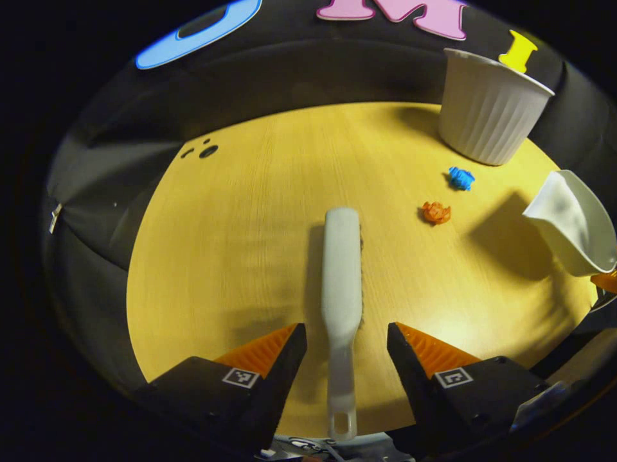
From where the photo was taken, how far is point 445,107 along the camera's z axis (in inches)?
9.92

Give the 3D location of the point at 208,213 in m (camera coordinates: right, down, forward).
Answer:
(-0.158, -0.031, 0.295)

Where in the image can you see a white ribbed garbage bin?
(488, 109)

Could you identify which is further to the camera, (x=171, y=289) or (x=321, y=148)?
(x=321, y=148)

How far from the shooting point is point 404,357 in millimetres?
87

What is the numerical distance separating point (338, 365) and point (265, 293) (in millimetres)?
126

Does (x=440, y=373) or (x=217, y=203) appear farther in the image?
(x=217, y=203)

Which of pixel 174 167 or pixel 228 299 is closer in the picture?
pixel 228 299

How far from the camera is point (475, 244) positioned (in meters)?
0.202

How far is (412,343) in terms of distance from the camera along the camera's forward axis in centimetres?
9.3

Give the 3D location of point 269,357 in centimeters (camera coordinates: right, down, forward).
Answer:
(-2.5, 7.8, 9.2)

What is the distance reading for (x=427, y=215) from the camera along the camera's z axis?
0.733 ft

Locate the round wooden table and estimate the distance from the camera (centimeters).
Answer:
(241, 244), 25.8 centimeters

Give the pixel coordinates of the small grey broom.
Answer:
(342,276)

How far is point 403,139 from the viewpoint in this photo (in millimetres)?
320

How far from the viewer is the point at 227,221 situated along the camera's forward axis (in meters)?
0.280

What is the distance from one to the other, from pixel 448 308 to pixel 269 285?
0.669 feet

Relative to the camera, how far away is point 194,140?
0.448 m

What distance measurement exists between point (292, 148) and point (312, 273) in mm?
254
